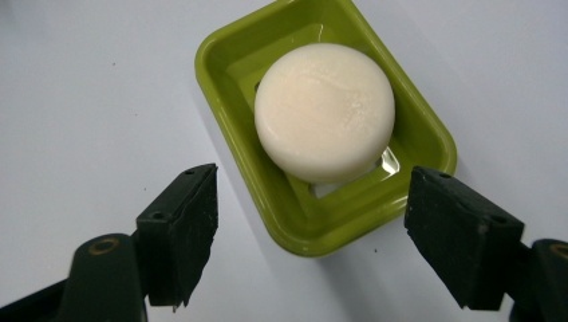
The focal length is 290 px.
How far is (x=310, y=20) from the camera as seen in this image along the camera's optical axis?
172mm

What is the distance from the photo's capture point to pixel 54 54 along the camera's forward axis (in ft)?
0.705

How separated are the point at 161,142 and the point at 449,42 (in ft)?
0.626

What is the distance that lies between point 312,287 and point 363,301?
26 millimetres

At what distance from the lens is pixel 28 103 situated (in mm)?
205

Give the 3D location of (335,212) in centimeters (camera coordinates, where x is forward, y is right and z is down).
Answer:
(15.0, 2.7, 2.7)

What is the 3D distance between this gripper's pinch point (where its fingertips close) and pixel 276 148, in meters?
0.024

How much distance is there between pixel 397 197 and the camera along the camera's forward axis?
0.418ft

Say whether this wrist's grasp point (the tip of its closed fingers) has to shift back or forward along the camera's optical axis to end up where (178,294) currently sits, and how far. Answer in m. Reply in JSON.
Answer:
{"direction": "back", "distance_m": 0.048}

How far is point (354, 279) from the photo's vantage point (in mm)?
150

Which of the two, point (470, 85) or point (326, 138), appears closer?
point (326, 138)

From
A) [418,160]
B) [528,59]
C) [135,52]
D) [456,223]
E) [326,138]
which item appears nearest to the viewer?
[456,223]

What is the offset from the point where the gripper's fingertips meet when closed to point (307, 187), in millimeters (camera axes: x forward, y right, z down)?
(45, 4, 8)

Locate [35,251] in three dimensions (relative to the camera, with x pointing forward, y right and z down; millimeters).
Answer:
(175, -150, 55)

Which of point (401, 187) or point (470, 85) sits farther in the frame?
point (470, 85)

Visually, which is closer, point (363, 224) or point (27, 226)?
point (363, 224)

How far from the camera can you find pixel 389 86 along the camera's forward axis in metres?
0.131

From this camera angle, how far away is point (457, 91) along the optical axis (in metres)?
0.172

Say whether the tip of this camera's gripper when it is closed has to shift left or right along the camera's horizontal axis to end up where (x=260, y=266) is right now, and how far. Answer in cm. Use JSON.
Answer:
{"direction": "left", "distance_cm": 2.1}

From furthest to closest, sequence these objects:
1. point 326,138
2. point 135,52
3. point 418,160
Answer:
1. point 135,52
2. point 418,160
3. point 326,138

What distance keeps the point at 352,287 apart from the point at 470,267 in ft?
0.290

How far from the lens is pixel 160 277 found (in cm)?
6.3

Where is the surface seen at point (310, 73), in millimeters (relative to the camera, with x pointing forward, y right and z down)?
(130, 12, -39)

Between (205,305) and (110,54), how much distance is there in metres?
0.183

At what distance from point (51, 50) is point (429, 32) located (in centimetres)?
26.8

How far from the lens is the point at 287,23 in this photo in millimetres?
168
